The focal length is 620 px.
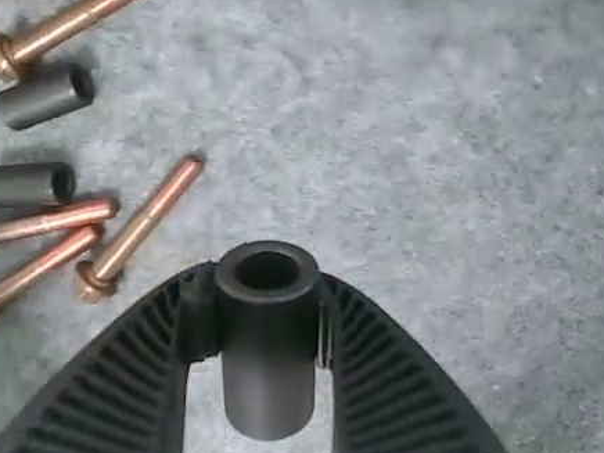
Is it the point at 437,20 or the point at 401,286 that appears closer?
the point at 437,20

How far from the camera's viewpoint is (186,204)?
261mm

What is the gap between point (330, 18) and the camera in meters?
0.23

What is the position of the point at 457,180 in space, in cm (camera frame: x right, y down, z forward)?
(6.1, -1.8, 24.2)

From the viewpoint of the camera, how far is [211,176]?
25.7cm

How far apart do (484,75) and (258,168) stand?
9.4 cm

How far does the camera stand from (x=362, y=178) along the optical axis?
0.25 meters

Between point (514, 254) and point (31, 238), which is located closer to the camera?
point (514, 254)

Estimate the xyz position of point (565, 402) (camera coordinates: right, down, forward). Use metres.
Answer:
(0.106, 0.070, 0.256)

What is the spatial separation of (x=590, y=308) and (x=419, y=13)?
132mm

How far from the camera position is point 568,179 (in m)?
0.23

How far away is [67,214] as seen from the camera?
261 mm

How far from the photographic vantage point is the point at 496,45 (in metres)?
0.23

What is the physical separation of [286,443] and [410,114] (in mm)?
153

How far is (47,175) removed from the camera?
0.25 m

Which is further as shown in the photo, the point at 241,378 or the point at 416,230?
the point at 416,230

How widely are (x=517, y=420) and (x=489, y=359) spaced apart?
0.03m

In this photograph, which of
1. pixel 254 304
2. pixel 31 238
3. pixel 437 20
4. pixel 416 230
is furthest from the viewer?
pixel 31 238

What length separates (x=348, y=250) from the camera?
0.26 metres

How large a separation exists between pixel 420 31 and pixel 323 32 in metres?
0.04

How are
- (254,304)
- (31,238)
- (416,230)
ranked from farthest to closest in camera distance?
(31,238)
(416,230)
(254,304)

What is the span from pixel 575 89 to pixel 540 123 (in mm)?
17

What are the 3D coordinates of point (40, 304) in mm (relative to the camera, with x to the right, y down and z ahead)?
(-117, 34, 284)
